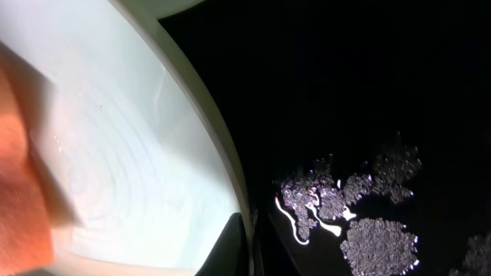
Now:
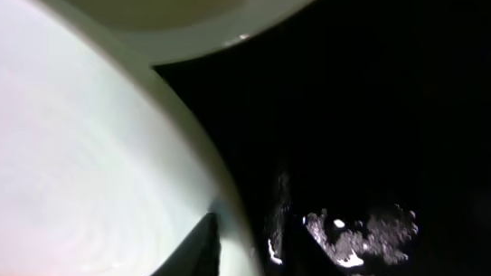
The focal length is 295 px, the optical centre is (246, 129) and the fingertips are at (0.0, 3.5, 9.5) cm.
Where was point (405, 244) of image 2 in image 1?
[410, 181]
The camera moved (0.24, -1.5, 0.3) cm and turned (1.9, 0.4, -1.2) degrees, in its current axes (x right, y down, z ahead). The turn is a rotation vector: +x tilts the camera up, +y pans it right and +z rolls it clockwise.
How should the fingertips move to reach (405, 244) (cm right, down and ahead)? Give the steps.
In image 1: (410, 181)
Lens distortion: small
Without the rotation = (410, 181) rotated by (-1.9, -0.4, 1.2) degrees = (407, 194)
Disparity in y = 194 - 244 = -50 px
Pixels from centre = 194 - 129 = 65 px
Depth = (focal length * move down - pixels from centre * move ahead) / disparity = (295 * (-1.5) - 65 * 0.3) / (-50) = (-442.5 - 19.5) / (-50) = -462 / (-50) = 9.2 cm
Right of the camera = (x - centre x) * depth / focal length = (405 - 246) * 9.2 / 295 = 5.0 cm
Down from the camera = (y - centre y) * depth / focal length = (244 - 129) * 9.2 / 295 = 3.6 cm
Offset = (right, down, depth) - fingertips = (5.0, 3.6, 9.2) - (0.0, 3.5, 9.5) = (5.0, 0.1, -0.3) cm
Is that point where the fingertips would close? no
